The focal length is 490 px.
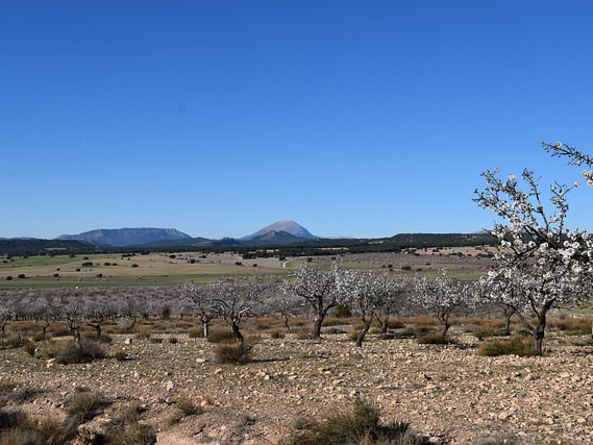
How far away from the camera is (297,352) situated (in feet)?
78.8

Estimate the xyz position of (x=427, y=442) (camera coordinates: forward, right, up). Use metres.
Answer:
(10.71, 2.83, -4.75)

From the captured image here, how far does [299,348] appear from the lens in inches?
1024

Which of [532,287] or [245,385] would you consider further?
[532,287]

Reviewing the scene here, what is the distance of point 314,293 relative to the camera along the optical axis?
33905mm

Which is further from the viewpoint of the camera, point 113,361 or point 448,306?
point 448,306

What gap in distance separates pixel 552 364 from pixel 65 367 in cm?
2029

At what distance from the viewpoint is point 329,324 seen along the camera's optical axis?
47.1 meters

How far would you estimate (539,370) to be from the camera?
57.6 feet

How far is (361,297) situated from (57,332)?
79.0ft

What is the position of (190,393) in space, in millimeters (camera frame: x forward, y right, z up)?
(16180, -3507, -5639)

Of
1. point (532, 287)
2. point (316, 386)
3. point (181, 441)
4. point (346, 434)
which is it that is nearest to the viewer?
point (346, 434)

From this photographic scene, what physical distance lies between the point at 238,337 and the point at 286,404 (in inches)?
488

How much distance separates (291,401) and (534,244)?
817 centimetres

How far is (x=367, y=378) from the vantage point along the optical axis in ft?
56.2

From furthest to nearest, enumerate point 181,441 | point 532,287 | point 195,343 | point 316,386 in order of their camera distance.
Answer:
point 195,343 > point 532,287 > point 316,386 > point 181,441

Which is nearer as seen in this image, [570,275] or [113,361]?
[570,275]

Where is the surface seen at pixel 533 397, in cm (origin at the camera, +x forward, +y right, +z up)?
(1366, 649, -481)

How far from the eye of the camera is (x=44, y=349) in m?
26.4

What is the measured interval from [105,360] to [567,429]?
19.7 metres

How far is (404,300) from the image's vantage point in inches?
2144

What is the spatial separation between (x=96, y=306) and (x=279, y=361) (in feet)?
161

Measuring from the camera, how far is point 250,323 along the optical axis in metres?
45.8
